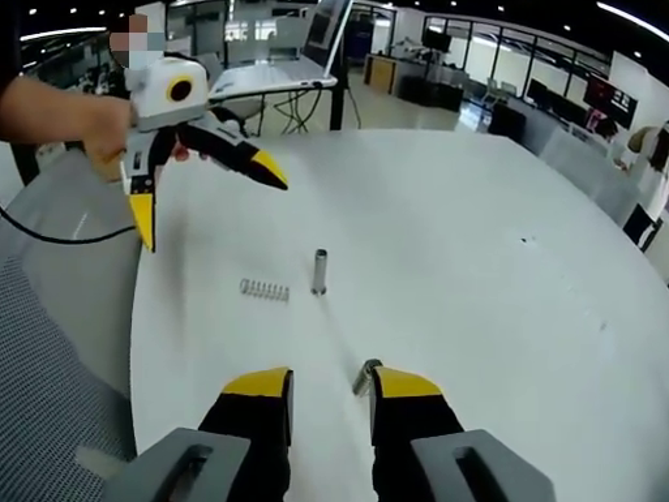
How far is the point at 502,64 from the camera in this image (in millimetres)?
3343

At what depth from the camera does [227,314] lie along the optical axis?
26.2 centimetres

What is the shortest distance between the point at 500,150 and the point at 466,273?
68.4cm

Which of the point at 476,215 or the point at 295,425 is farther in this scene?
the point at 476,215

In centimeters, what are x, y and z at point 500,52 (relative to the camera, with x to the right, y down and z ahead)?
(297.5, -347.3, 325.4)

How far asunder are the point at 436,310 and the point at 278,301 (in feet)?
0.567

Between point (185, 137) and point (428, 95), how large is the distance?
4.821 metres

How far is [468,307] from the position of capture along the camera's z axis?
295 millimetres

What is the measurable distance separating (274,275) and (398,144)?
514mm

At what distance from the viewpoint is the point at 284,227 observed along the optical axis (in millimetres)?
371

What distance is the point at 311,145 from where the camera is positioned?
0.594 metres

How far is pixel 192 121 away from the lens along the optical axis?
232 millimetres

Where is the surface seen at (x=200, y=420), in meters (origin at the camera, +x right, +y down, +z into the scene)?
(-0.111, 0.143, 0.180)

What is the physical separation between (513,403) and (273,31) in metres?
5.149

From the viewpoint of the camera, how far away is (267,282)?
299mm

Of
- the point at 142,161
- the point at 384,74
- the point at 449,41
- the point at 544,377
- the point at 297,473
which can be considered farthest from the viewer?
the point at 384,74

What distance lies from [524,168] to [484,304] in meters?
0.655

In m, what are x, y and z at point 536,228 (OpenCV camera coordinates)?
(0.403, -0.044, 0.442)

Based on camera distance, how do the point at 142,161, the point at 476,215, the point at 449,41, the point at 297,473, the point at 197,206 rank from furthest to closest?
the point at 449,41
the point at 476,215
the point at 197,206
the point at 142,161
the point at 297,473

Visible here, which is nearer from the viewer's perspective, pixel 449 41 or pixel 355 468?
pixel 355 468

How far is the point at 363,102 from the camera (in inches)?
142.33

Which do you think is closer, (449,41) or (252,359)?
(252,359)

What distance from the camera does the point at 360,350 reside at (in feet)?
0.817
